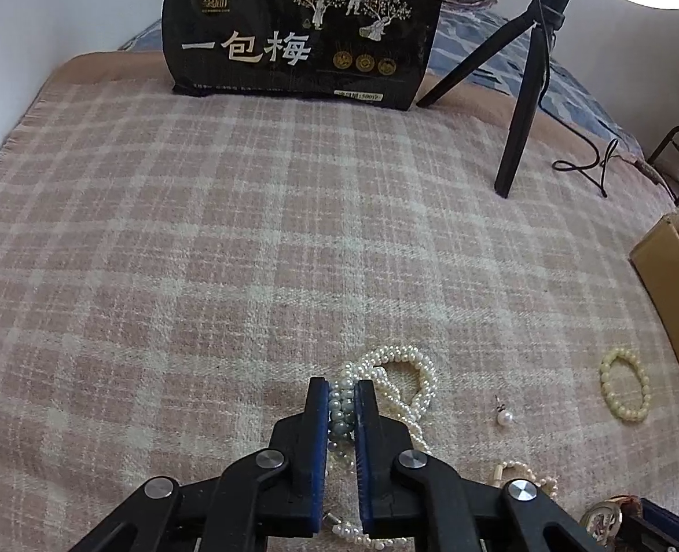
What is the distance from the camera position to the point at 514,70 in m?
0.57

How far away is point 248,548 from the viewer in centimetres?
4.6

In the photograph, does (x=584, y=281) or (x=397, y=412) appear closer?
(x=397, y=412)

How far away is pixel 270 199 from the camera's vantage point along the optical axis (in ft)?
0.72

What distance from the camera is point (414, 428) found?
15.7 cm

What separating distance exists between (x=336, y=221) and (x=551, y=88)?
664mm

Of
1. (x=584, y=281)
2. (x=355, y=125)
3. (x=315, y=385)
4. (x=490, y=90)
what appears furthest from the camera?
(x=490, y=90)

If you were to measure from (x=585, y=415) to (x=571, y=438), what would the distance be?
0.02 metres

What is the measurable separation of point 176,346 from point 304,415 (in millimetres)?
93

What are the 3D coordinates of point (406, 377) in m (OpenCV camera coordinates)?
(0.034, 0.051, 0.172)

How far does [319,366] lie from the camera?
0.17 meters

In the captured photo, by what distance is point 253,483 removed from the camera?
65 millimetres

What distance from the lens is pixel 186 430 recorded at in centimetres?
13.7

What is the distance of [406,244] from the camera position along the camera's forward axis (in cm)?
22.0

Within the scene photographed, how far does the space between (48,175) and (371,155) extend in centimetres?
25.9

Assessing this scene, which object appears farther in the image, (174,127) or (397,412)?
(174,127)

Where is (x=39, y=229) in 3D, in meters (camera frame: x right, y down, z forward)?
(-0.201, -0.035, 0.175)

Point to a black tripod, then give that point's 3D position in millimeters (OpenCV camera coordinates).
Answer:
(527, 92), at (156, -155, 239)

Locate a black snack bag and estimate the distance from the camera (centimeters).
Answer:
(300, 32), 24.9 centimeters

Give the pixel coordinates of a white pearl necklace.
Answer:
[410, 374]
